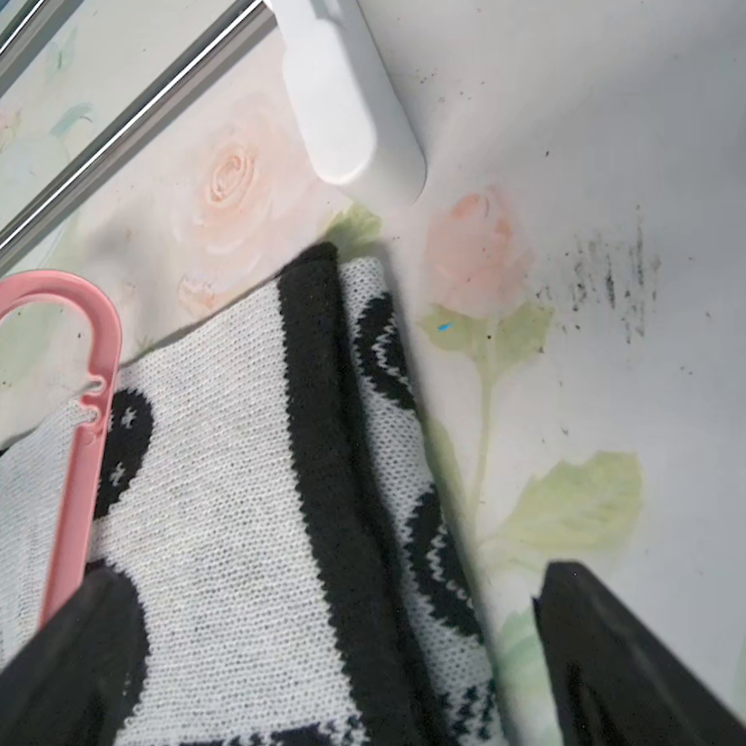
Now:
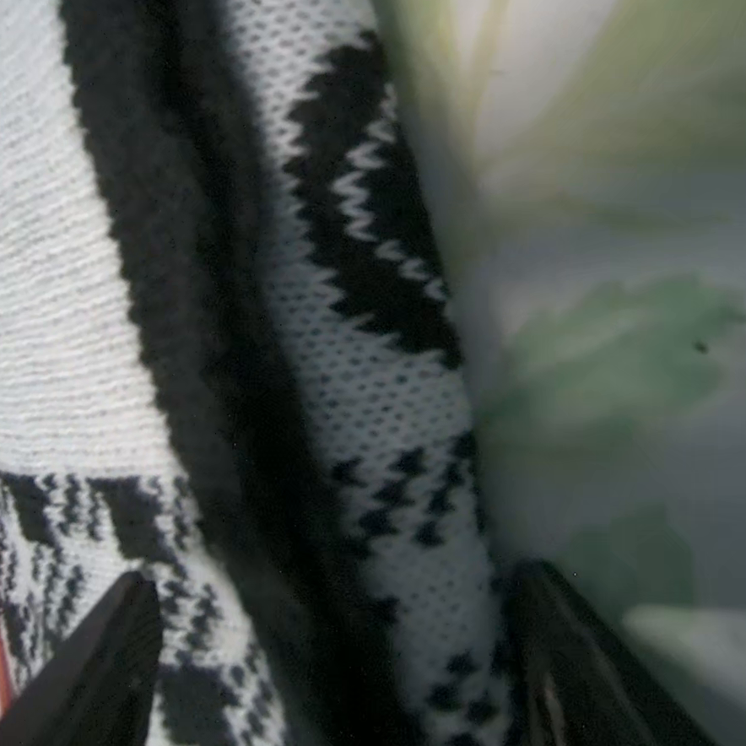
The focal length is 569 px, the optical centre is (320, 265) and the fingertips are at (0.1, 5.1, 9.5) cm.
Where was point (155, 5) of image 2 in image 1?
[356, 478]
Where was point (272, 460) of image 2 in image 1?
[419, 694]
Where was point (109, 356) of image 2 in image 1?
[309, 646]
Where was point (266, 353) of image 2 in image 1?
[403, 636]
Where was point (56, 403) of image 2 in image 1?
[255, 681]
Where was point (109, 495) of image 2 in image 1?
[290, 742]
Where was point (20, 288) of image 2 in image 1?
[237, 606]
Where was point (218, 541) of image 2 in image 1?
out of view
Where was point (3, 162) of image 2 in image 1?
[234, 532]
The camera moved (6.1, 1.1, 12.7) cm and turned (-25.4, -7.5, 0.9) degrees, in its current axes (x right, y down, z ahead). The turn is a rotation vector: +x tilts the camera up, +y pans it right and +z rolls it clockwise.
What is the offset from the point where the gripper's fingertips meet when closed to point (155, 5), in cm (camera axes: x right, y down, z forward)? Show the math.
Match in image 1: (356, 478)
Lens distortion: small
With the camera's turn undone = (356, 478) rotated by (25.4, 7.5, -0.9) degrees = (430, 216)
Parallax in x = 430 - 155 = 275 px
Pixels from centre = 430 - 320 = 110 px
Depth = (focal length * move right - pixels from centre * move ahead) / parallax = (569 * 6.1 - 110 * 12.7) / 275 = (3470.9 - 1397) / 275 = 2073.9 / 275 = 7.5 cm
Right of the camera ~ -2.2 cm
Down from the camera ~ -3.2 cm
Offset = (right, down, depth) - fingertips = (-2.2, -3.2, 7.5) - (0.1, 5.1, 9.5) = (-2.3, -8.3, -2.0) cm
Between the fingers? no
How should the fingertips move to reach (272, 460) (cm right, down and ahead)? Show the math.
Match in image 1: (419, 694)
Lens distortion: small
With the camera's turn undone = (419, 694) rotated by (25.4, 7.5, -0.9) degrees = (476, 386)
Parallax in x = 476 - 272 = 204 px
Pixels from centre = 476 - 320 = 156 px
Depth = (focal length * move right - pixels from centre * move ahead) / parallax = (569 * 6.1 - 156 * 12.7) / 204 = (3470.9 - 1981.2) / 204 = 1489.7 / 204 = 7.3 cm
Right of the camera ~ -0.6 cm
Down from the camera ~ 2.3 cm
Offset = (right, down, depth) - fingertips = (-0.6, 2.3, 7.3) - (0.1, 5.1, 9.5) = (-0.7, -2.8, -2.2) cm
Between the fingers? no
